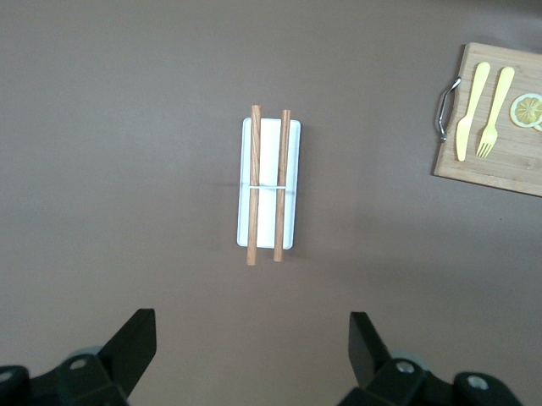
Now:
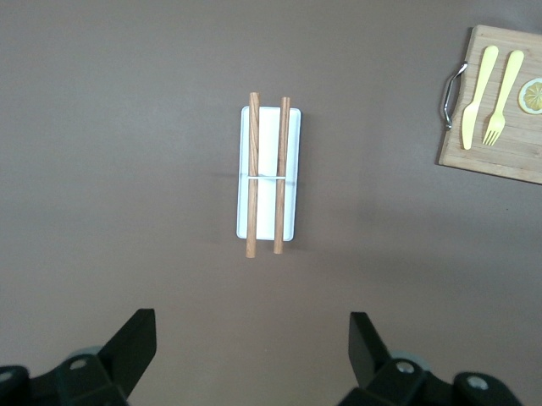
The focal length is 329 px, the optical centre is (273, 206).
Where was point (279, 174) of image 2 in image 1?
[279, 184]
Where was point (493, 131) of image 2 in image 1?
[486, 143]
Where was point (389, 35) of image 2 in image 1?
[385, 51]
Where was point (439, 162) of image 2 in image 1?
[435, 173]
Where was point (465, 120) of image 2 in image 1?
[459, 133]
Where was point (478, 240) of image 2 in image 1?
[472, 249]
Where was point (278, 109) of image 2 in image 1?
[278, 121]
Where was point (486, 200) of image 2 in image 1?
[480, 210]
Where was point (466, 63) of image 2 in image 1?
[459, 78]
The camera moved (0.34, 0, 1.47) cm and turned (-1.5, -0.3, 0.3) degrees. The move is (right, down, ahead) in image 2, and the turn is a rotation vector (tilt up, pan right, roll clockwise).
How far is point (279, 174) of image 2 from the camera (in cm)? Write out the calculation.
Same point in image 1: (279, 184)
Lens distortion: small
With the camera's turn undone = (279, 184) rotated by (1.5, 0.3, -0.3) degrees = (281, 175)
Shift in x = 281 - 279 = 2 px, too small to triangulate
Depth ~ 50.6 cm
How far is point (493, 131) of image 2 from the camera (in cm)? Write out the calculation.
Same point in image 1: (486, 143)
Lens distortion: small
With the camera's turn undone = (486, 143) rotated by (1.5, 0.3, -0.3) degrees = (489, 133)
Shift in x = 489 - 493 = -4 px, too small to triangulate
Depth ~ 56.7 cm
